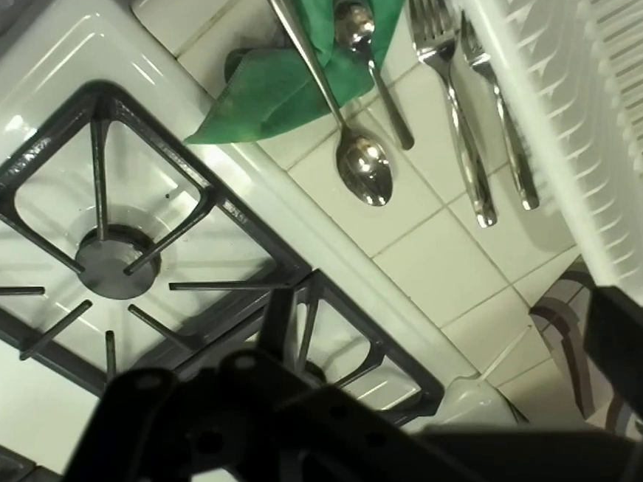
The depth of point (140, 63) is 38.9 cm.
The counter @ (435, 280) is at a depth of 50.1 cm.
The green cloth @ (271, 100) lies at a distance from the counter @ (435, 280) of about 23.8 cm.
